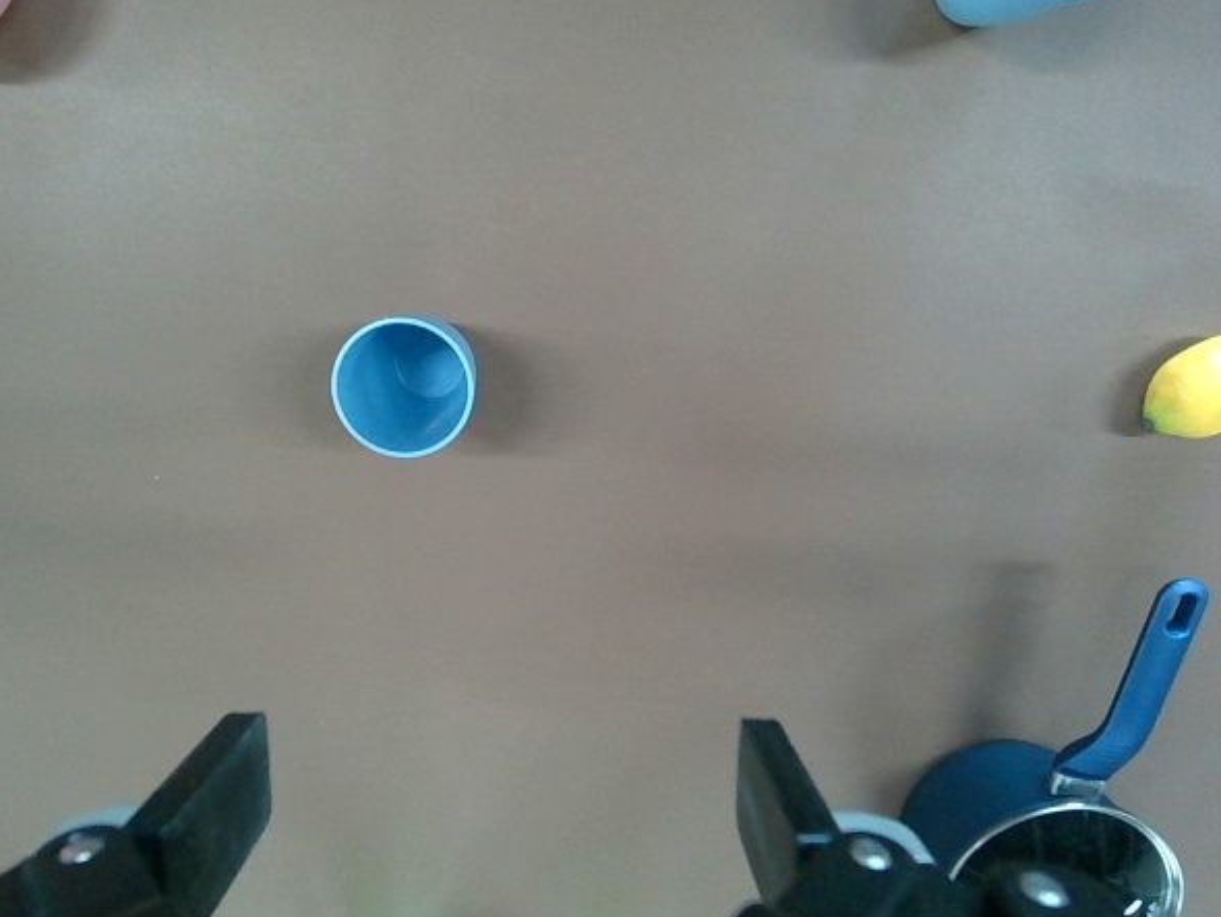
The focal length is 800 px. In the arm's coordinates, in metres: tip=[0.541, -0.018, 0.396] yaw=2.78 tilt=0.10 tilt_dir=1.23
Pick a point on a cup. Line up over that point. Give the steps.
Cup: pixel (404, 375)
Going straight down, the gripper lands at: (540, 409)
Error right in the picture ≈ -0.092 m
Error up in the picture ≈ 0.025 m
Picture right, in the arm's axes = (cos(yaw), sin(yaw)) = (cos(2.78), sin(2.78)) = (-0.935, 0.354)
Picture up, in the arm's axes = (-sin(yaw), cos(yaw)) = (-0.354, -0.935)
Move = error right * picture right + error up * picture up = -0.092 * (-0.935, 0.354) + 0.025 * (-0.354, -0.935) = (0.077, -0.056) m
New position = tip + move = (0.541, -0.018) + (0.077, -0.056) = (0.618, -0.074) m
Distance to move = sqrt(0.077^2 + (-0.056)^2) = 0.095 m
Lined up already (within 0.02 m)? 0.095 >= 0.02, so no
